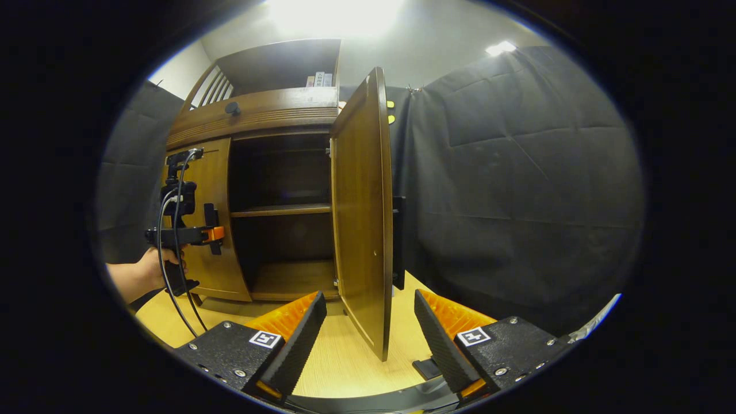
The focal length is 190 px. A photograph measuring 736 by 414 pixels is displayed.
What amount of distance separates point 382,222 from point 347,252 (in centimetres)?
19.6

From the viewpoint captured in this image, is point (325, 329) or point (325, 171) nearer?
point (325, 329)

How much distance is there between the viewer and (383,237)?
0.597ft

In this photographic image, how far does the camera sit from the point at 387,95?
3.754 feet

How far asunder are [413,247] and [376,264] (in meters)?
0.874

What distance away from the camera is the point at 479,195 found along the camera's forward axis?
68.3 cm

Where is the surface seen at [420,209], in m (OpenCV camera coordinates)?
(0.280, -0.015, 0.993)

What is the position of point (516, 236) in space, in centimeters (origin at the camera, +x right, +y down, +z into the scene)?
(55.7, 10.8, 53.2)

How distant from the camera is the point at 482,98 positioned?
60.5cm

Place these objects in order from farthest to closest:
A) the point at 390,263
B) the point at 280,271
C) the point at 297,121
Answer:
the point at 280,271 → the point at 297,121 → the point at 390,263

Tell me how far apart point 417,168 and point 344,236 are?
2.711 feet

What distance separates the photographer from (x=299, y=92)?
0.379 meters

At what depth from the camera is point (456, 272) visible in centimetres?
75.6

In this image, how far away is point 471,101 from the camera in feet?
2.174

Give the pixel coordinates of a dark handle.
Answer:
(398,242)

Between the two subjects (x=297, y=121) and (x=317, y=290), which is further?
(x=317, y=290)

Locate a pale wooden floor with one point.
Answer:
[345, 356]

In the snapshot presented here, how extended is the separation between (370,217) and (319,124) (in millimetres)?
338

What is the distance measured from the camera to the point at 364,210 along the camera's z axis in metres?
0.231
